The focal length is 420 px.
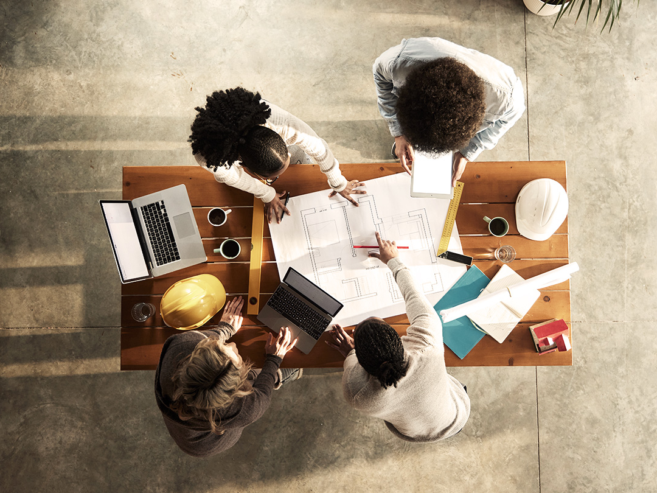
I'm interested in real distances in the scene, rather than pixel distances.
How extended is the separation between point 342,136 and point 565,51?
4.81ft

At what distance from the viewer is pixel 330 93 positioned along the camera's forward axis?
2574 millimetres

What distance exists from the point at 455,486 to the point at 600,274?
4.90ft

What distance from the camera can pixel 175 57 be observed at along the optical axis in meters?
2.64

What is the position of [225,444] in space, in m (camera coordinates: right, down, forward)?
(-0.40, 0.77, 1.66)

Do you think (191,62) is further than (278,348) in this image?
Yes

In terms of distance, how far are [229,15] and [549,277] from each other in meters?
2.39

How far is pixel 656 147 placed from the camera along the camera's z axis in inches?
94.9

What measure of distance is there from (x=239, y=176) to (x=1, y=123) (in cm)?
207

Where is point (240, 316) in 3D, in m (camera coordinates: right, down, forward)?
(-0.35, 0.29, 1.73)

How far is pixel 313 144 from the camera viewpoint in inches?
63.7

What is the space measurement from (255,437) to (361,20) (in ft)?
8.46

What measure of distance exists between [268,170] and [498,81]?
2.87 feet

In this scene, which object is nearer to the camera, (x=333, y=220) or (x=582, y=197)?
(x=333, y=220)

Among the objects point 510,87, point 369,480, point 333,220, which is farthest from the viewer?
point 369,480

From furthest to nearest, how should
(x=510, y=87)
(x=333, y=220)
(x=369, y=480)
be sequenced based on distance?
(x=369, y=480)
(x=333, y=220)
(x=510, y=87)

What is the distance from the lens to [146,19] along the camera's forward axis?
2670 millimetres

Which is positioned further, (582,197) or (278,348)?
(582,197)

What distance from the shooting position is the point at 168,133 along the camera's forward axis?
263 cm

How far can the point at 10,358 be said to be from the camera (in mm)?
2599

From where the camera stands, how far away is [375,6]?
2583 mm

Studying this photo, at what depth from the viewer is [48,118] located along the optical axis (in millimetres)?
2695

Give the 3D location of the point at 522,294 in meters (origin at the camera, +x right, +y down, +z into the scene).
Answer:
(0.78, 0.20, 1.64)
